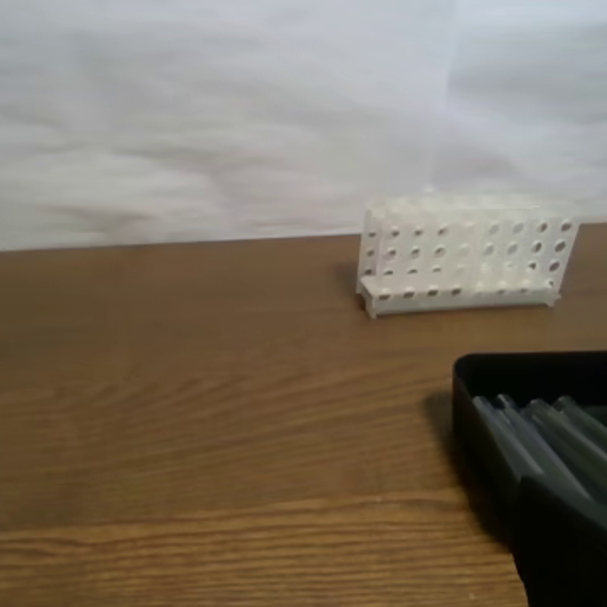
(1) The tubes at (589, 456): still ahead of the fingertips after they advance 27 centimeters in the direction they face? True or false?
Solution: false
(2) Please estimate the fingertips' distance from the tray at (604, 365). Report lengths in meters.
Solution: 0.36 meters
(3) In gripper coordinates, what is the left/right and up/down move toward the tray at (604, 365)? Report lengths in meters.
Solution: right 0.23 meters, down 0.12 meters
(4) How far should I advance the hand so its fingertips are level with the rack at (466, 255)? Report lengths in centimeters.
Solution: 38 centimeters
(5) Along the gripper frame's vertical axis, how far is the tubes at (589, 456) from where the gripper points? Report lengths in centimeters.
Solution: down 16 centimeters
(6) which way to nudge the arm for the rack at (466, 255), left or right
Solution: right
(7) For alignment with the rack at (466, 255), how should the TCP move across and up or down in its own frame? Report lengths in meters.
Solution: right 0.17 meters, down 0.10 meters
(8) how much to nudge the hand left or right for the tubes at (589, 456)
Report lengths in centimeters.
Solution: right 20 centimeters
